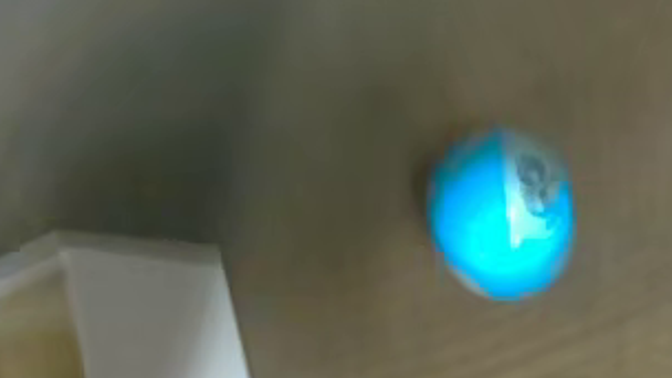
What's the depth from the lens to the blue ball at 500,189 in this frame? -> Close to 27.3 cm.
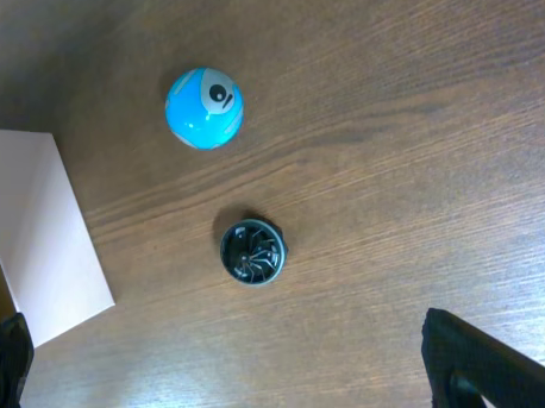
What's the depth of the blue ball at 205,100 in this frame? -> Close to 27.2 cm.
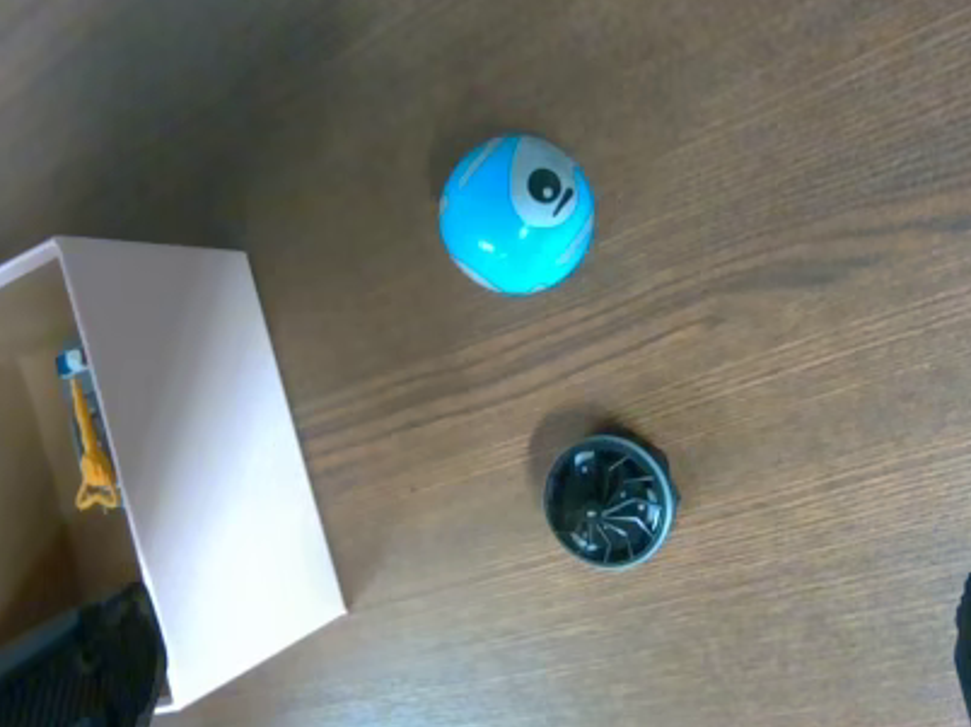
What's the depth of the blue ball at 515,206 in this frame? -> Close to 28.0 cm.
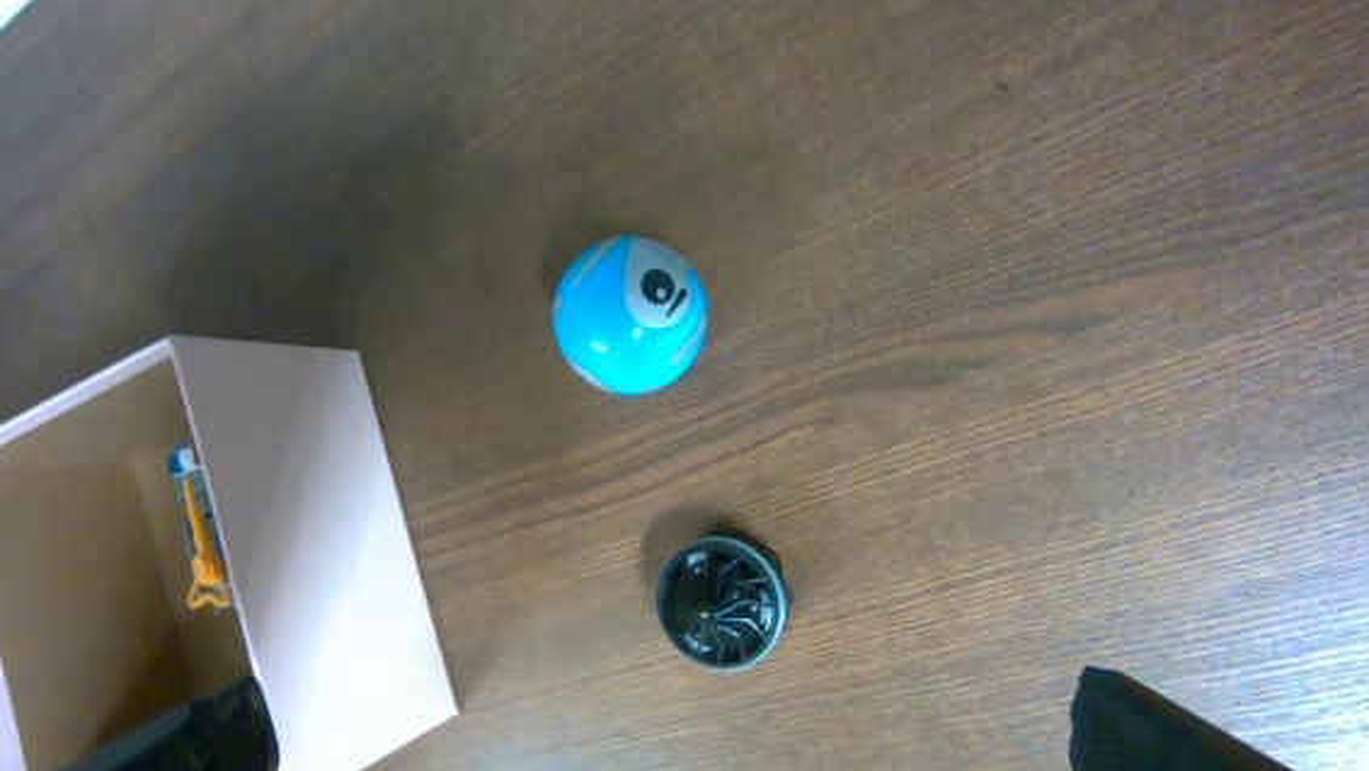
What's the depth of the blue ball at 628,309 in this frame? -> Close to 28.1 cm.
